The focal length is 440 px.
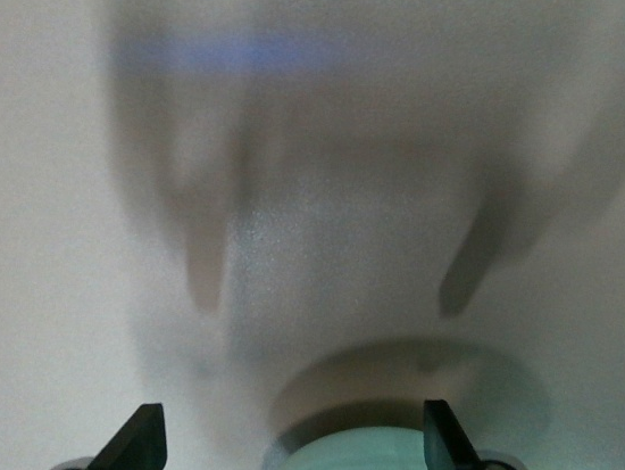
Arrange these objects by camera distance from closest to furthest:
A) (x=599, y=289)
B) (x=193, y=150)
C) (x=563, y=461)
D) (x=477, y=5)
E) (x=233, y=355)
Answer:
(x=477, y=5)
(x=193, y=150)
(x=599, y=289)
(x=233, y=355)
(x=563, y=461)

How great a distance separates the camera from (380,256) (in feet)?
0.49

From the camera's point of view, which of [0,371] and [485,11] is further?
[0,371]

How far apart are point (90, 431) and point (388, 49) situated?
0.713ft

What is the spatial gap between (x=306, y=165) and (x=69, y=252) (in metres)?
0.09

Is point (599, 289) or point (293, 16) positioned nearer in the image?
point (293, 16)

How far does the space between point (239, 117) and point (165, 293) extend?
0.07 metres

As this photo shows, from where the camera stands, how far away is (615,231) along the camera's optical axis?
0.14 m

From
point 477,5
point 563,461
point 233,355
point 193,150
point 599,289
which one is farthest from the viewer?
point 563,461

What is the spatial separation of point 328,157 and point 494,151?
1.93 inches

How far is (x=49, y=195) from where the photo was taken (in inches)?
5.63

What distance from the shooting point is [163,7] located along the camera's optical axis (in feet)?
0.37

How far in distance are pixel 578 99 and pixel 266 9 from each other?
8.8 cm

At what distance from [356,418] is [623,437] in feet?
0.42

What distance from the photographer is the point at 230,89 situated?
122 mm

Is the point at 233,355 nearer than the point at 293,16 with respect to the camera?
No

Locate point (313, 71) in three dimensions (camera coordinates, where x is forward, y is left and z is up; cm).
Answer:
(11.9, 0.0, 4.4)

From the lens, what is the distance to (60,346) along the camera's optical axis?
0.597 ft

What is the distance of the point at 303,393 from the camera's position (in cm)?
19.2

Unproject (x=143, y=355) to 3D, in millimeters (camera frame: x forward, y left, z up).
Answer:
(183, 70, -50)

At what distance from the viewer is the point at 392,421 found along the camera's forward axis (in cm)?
19.9

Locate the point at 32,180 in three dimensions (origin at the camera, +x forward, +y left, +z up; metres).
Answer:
(0.140, 0.088, 0.017)

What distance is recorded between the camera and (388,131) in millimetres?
127
